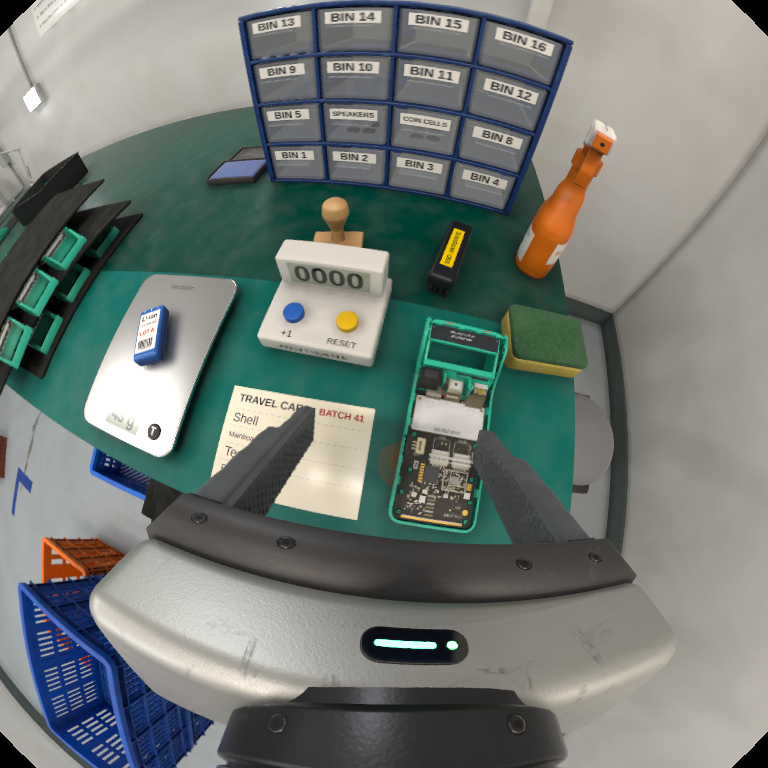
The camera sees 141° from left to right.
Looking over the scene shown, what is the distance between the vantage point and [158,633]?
3.1cm

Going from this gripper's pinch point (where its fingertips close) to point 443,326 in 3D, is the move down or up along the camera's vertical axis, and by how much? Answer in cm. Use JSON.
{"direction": "up", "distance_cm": 8.6}

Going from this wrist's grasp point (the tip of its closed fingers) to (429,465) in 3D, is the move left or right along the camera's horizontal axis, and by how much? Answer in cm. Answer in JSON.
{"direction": "right", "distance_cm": 3.2}

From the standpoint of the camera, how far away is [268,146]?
0.365 meters

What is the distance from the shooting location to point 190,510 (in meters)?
0.066

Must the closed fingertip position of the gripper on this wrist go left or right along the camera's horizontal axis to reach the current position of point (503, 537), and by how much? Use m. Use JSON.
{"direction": "right", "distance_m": 0.105}

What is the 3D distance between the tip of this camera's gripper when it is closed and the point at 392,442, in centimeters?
8.3

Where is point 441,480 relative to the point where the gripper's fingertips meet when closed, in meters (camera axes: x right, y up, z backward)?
(0.043, -0.050, -0.057)

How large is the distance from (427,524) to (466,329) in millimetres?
177

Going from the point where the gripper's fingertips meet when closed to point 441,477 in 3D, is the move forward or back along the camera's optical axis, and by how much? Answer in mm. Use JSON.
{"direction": "forward", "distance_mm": 58}

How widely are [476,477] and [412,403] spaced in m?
0.089

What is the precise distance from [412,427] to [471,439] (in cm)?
5.6

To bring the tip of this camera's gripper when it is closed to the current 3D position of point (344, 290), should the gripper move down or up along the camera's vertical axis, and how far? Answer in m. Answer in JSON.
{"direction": "up", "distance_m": 0.130}

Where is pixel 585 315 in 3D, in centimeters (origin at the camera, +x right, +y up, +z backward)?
(95.7, 32.5, -124.6)

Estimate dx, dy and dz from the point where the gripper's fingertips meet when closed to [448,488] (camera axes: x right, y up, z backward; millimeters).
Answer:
(48, -57, -54)

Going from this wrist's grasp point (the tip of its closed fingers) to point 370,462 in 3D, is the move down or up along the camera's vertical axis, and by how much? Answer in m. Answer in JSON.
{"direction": "down", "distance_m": 0.037}

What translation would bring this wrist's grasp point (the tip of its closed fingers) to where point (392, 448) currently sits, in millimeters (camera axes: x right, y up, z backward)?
(0, -25, -78)

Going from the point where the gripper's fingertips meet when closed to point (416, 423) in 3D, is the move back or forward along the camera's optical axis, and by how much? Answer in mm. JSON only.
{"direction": "forward", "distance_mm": 73}

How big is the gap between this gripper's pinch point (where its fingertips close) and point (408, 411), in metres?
0.075

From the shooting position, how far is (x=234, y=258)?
36.4 centimetres
